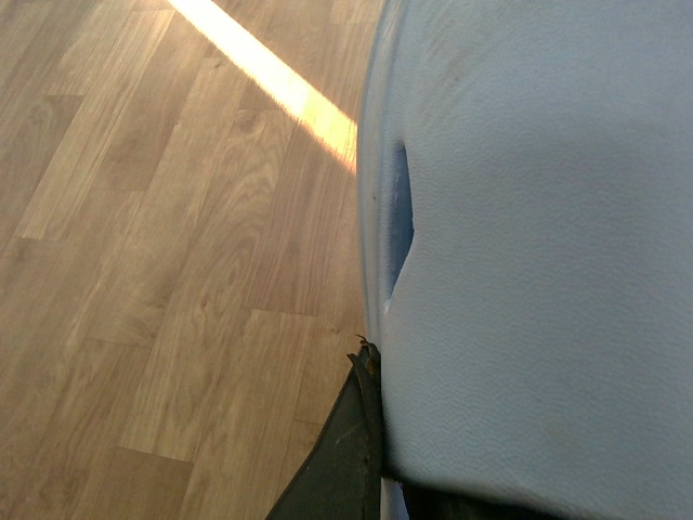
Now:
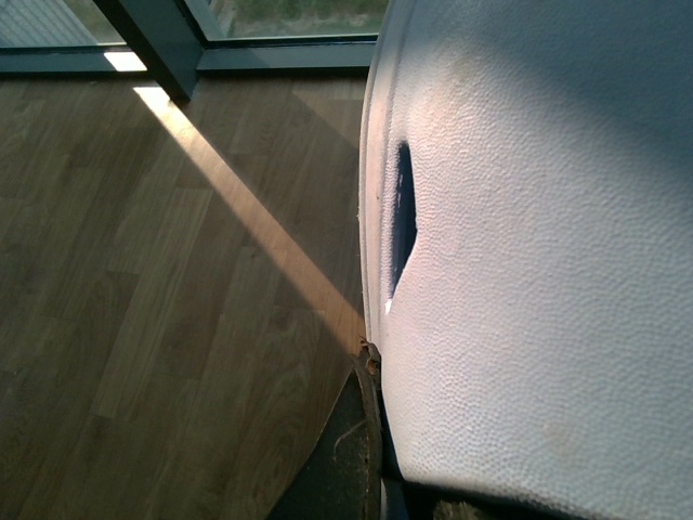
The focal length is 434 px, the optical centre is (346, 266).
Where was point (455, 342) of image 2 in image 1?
moved
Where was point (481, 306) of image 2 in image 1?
moved
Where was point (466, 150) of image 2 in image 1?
moved
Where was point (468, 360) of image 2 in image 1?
moved
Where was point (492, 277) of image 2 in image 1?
moved
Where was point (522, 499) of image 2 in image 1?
on the gripper
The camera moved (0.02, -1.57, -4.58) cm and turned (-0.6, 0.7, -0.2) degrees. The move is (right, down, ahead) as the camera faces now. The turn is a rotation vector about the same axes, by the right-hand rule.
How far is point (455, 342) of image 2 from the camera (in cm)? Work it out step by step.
In image 1: it moved, so can't triangulate
Depth ≈ 6.5 cm
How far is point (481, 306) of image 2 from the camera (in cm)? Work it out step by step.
In image 1: it moved, so can't triangulate
Depth ≈ 6.3 cm
